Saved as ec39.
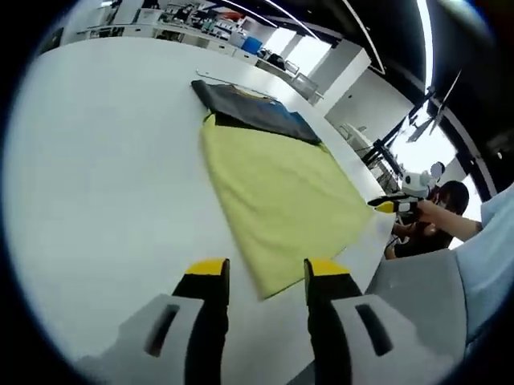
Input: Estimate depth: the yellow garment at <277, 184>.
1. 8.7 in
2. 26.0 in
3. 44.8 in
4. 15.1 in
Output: 1
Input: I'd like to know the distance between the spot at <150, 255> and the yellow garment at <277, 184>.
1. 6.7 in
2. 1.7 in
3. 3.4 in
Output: 1
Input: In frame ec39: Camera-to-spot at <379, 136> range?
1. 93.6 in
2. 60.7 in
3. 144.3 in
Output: 3
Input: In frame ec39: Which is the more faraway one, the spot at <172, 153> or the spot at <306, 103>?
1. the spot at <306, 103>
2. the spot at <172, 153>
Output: 1
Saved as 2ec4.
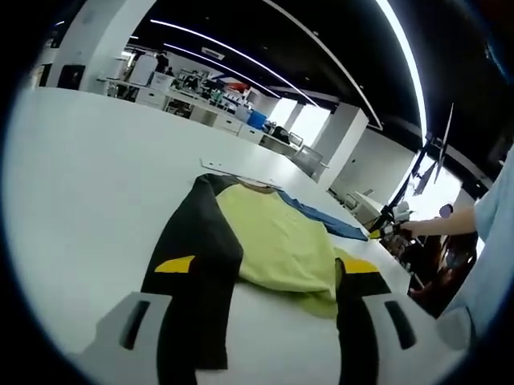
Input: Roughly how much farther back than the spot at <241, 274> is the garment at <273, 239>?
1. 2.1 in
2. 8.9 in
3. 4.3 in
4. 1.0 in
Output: 3
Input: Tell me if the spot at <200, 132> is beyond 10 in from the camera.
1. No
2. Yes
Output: 2
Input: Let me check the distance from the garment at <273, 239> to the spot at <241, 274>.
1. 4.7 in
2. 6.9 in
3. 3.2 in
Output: 1
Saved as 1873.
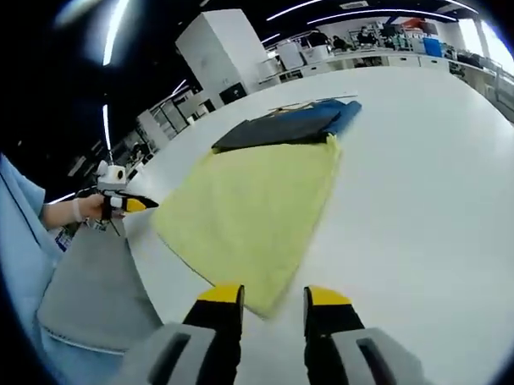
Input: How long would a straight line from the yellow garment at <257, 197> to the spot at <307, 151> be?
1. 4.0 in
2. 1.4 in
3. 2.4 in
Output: 1
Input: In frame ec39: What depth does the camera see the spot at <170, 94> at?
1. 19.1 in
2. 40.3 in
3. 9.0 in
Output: 3
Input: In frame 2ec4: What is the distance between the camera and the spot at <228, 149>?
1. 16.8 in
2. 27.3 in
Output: 2
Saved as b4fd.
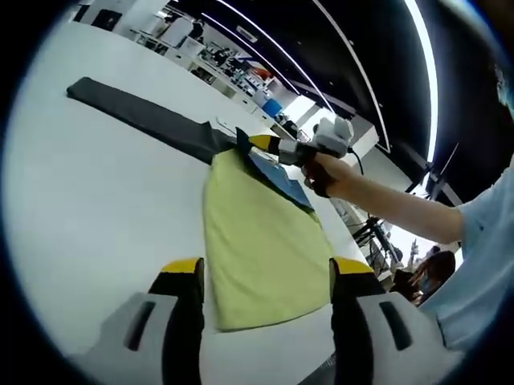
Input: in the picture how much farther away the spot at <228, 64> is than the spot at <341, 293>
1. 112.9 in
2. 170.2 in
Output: 2
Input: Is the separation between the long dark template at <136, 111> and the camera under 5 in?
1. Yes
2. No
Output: 2
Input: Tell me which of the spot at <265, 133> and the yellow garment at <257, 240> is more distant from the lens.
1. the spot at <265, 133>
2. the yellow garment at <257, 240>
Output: 1
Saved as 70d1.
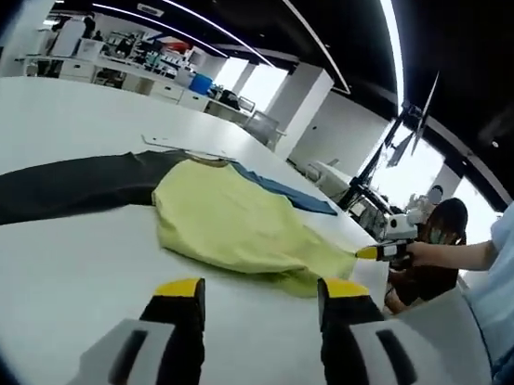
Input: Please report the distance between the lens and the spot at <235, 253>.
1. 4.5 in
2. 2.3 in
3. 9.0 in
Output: 3
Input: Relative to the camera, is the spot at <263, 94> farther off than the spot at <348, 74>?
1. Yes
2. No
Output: 1
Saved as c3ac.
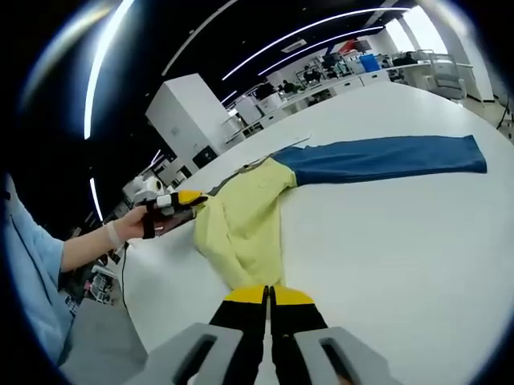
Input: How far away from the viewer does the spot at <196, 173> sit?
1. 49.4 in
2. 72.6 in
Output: 1
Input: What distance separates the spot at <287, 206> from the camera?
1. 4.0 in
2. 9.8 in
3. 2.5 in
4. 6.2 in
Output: 2
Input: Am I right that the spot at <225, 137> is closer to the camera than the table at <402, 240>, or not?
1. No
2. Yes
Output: 1
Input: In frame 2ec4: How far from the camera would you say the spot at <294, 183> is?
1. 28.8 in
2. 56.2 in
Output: 1
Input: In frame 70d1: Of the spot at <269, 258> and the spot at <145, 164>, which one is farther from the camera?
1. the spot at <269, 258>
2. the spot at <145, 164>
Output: 2
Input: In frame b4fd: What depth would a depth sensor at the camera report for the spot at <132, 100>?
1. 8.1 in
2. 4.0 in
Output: 1
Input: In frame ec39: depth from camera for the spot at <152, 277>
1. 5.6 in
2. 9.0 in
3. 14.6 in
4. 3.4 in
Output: 4
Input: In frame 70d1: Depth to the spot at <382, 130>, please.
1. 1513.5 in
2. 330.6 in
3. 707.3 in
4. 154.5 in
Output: 4
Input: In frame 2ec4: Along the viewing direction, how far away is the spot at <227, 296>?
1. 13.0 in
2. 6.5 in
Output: 2
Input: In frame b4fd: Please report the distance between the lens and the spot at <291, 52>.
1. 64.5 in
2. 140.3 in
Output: 2
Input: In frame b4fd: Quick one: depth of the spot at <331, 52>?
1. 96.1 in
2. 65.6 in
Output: 1
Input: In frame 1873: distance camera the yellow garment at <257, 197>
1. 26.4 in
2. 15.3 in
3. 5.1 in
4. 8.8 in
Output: 4
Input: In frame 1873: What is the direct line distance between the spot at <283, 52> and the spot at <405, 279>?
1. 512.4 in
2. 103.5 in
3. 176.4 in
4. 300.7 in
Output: 2
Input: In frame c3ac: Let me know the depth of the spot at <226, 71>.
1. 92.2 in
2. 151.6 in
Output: 2
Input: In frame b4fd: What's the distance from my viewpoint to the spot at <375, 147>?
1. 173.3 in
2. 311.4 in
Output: 1
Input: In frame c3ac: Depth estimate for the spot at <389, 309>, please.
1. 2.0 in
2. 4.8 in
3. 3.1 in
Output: 3
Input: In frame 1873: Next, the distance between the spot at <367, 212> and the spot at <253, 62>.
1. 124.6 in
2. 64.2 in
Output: 1
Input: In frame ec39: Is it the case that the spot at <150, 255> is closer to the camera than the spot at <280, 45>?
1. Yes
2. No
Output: 1
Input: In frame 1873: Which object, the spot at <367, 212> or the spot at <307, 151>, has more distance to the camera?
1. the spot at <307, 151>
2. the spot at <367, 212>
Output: 1
